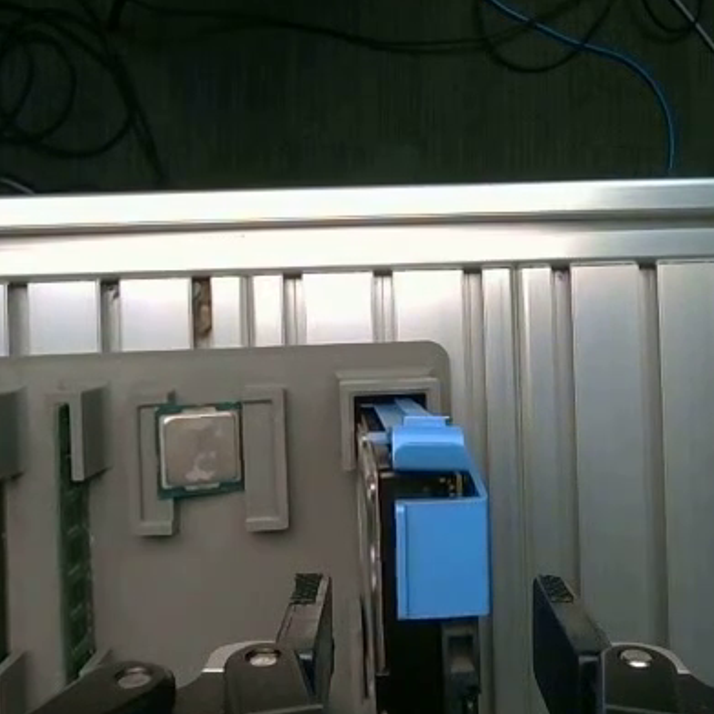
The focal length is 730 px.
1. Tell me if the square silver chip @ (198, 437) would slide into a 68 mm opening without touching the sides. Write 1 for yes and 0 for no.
1
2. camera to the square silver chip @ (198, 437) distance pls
296 mm
